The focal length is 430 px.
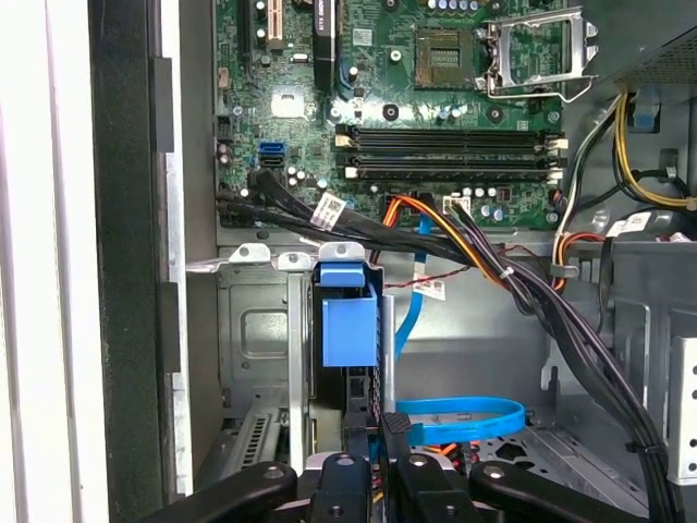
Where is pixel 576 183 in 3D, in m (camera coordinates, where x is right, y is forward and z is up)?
(0.168, 0.311, 0.060)

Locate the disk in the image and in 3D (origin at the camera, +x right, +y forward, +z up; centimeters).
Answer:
(349, 328), at (0.1, 16.5, -2.4)

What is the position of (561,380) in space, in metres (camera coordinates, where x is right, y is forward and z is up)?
(0.139, 0.277, -0.074)

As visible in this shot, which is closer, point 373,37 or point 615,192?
point 373,37

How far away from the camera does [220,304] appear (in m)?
0.312

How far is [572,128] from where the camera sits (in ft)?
1.051

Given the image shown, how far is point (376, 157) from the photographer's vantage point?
295mm

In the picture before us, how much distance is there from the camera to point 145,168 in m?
0.141

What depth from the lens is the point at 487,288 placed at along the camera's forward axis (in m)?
0.331

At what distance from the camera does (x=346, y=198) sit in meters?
0.303

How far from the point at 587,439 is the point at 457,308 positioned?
0.399 ft

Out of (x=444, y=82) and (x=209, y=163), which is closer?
(x=209, y=163)

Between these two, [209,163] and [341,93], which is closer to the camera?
[209,163]

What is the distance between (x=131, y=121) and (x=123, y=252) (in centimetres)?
4.3

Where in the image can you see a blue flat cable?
[466, 430]

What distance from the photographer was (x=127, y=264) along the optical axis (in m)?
0.142

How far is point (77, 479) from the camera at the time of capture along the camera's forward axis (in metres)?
0.316

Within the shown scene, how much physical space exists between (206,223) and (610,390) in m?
0.241

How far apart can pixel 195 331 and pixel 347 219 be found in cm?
10.7
